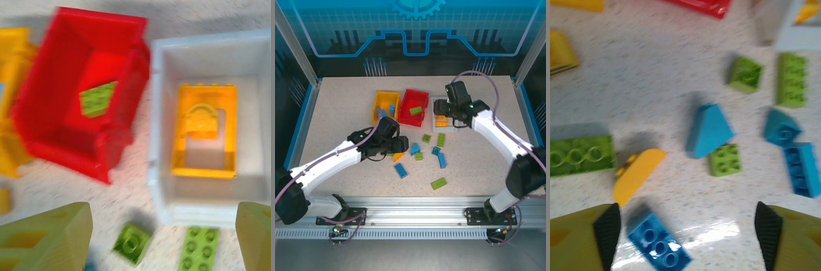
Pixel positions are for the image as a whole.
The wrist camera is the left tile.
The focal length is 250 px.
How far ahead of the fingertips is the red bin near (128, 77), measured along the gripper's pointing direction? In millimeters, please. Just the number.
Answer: 173
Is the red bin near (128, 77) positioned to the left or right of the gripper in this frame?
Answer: left
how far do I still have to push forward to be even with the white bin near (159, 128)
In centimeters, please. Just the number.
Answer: 13.1
